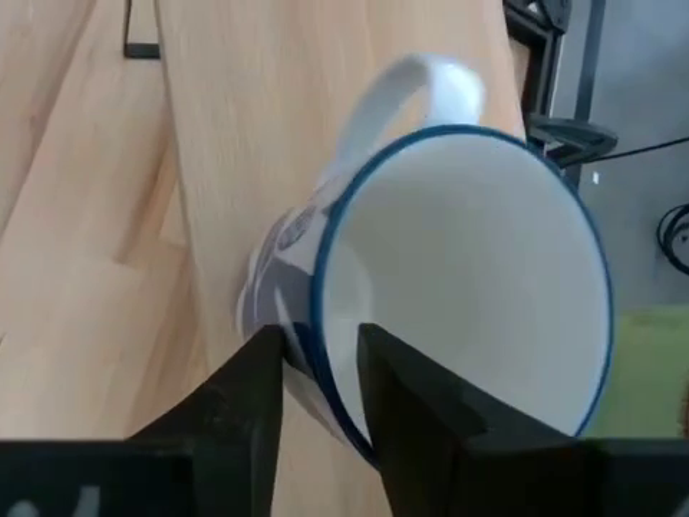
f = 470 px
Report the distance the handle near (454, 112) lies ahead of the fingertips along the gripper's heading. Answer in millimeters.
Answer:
29 mm
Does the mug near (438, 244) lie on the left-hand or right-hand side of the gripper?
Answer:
Right
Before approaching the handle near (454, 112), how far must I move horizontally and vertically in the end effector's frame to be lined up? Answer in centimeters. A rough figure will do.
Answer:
Right 3 cm, then up 5 cm
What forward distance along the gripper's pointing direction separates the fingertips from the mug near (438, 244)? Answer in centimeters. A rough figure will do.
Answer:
5 cm
